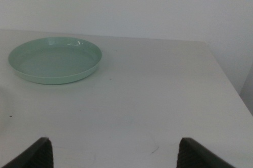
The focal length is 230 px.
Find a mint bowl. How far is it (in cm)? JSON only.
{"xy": [56, 60], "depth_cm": 48.8}
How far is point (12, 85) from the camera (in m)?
0.407
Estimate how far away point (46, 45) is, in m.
0.530
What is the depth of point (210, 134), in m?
0.327
